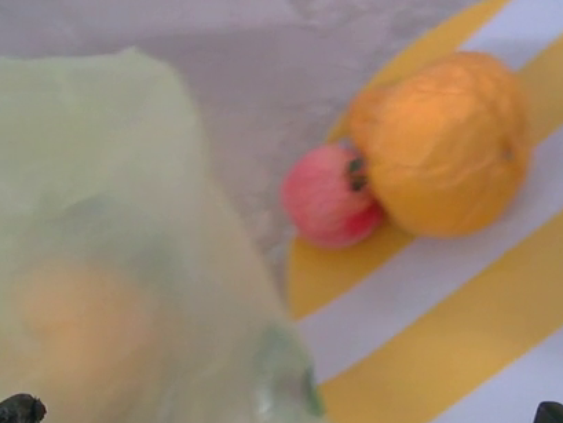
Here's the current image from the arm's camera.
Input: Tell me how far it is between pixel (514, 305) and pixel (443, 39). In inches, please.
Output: 5 in
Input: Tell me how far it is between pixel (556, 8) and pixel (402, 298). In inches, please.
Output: 6 in
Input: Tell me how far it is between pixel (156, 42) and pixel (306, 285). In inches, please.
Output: 9 in
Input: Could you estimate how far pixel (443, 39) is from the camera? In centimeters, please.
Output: 27 cm
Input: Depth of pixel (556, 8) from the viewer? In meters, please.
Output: 0.25 m
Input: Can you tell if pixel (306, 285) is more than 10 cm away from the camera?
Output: yes
